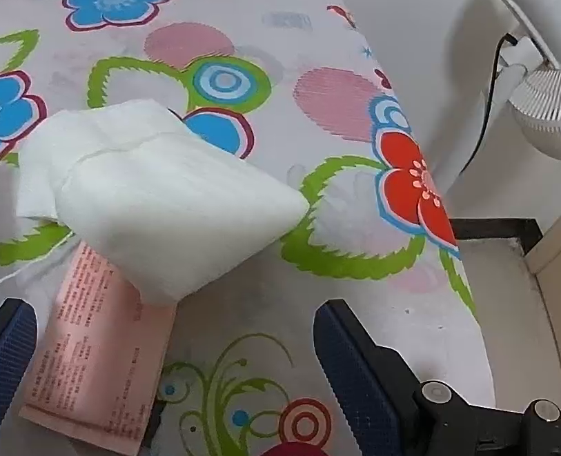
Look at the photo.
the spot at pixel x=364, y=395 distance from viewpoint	89 millimeters
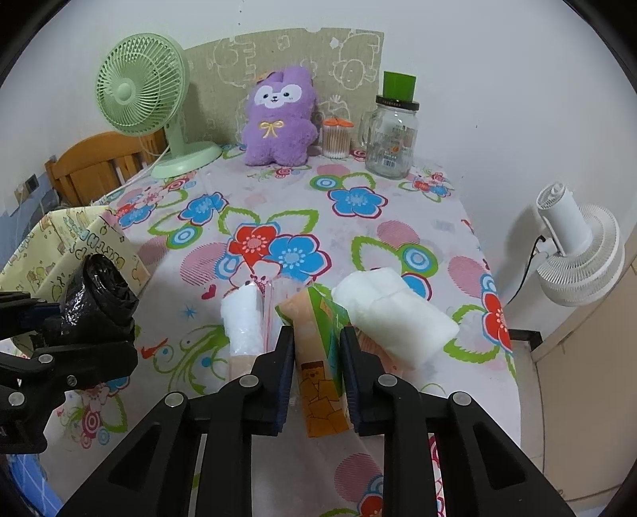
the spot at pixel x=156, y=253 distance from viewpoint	254 millimeters
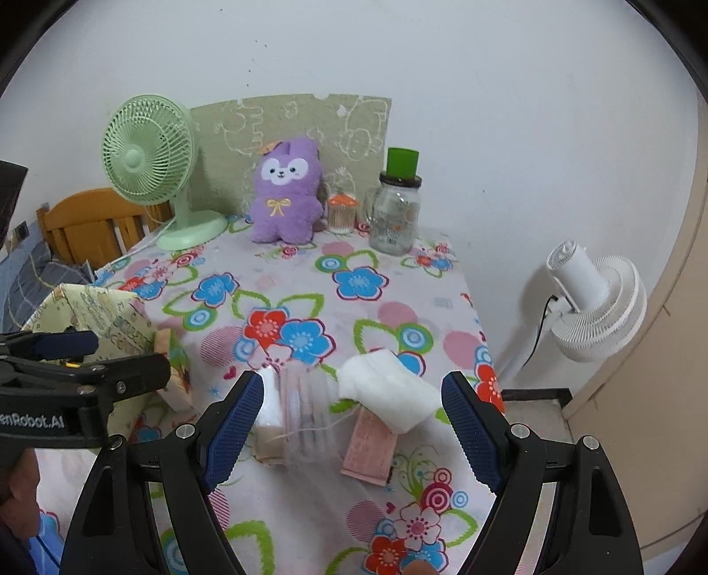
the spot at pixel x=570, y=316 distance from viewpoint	487 millimeters
